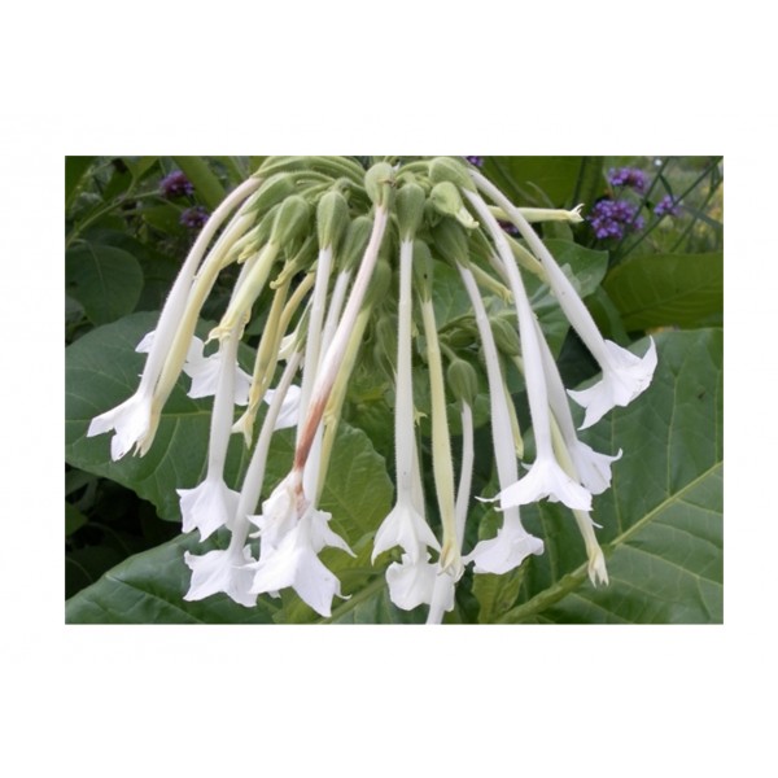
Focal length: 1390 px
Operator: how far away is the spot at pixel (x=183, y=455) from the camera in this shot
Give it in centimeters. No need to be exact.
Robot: 50 cm or so.
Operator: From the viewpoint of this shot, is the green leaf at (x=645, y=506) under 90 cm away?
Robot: yep
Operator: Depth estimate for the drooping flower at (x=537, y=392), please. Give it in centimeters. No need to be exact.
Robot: 37 cm.
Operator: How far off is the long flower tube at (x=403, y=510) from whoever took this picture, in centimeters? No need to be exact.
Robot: 36 cm or so.
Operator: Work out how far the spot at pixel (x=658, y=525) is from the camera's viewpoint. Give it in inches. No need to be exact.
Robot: Roughly 20 in.
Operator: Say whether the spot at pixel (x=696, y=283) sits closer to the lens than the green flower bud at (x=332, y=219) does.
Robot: nope
